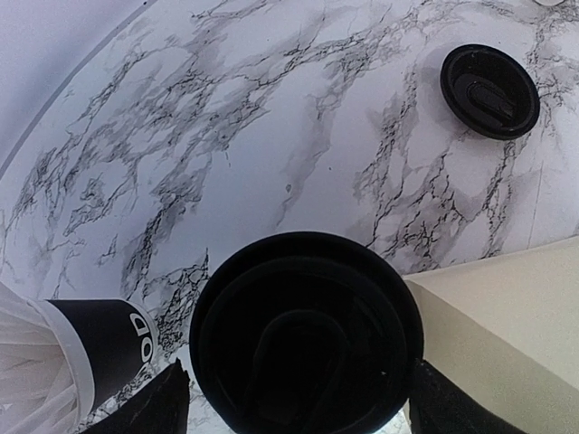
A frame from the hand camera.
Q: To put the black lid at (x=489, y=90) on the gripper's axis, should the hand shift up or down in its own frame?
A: up
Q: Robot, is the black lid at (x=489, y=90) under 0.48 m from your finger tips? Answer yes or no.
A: yes
